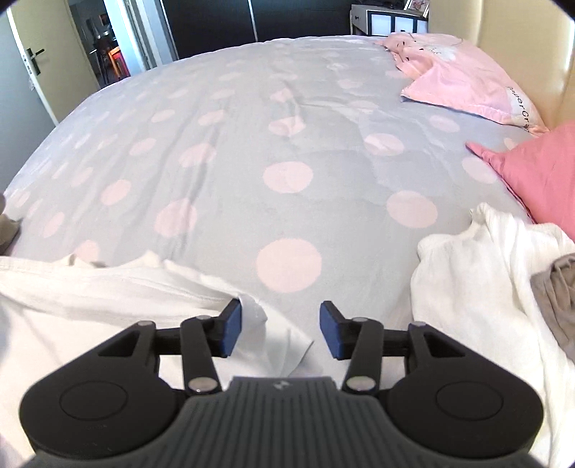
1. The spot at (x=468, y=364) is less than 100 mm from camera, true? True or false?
True.
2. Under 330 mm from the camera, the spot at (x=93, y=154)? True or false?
False.
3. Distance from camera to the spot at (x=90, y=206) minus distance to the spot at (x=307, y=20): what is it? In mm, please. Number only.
-1035
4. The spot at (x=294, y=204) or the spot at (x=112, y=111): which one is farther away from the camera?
spot at (x=112, y=111)
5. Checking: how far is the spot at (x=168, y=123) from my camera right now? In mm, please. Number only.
556
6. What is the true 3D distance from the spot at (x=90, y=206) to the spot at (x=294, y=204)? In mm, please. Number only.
384
